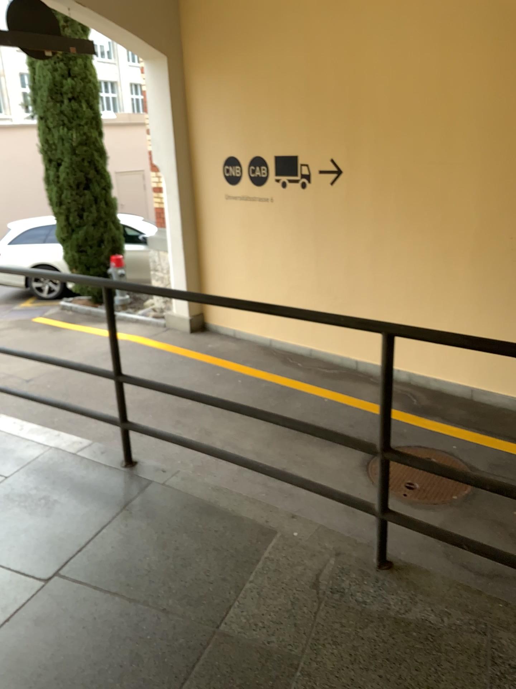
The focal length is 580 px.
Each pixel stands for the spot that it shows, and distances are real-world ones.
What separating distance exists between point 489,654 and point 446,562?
151 centimetres

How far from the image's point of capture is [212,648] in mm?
1801

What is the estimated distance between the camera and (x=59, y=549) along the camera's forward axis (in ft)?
7.45

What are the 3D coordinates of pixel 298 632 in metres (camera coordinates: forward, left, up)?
(1.85, -0.13, -0.95)

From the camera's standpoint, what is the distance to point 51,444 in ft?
10.1

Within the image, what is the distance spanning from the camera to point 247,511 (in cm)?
246

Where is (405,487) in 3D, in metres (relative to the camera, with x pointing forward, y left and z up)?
(4.01, -1.04, -1.04)

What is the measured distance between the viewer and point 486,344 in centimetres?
172

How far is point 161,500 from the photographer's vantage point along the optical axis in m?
2.54

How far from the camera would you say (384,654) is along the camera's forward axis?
1764 mm

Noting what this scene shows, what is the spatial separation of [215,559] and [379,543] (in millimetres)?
614

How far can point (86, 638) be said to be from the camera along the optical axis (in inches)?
73.2

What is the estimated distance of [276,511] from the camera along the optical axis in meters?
2.48

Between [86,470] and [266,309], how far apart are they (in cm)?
128

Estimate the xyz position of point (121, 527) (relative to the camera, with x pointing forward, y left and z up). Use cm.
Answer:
(238, 56, -79)

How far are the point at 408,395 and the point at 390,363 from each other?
3.23 m

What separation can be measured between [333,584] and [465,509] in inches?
84.8
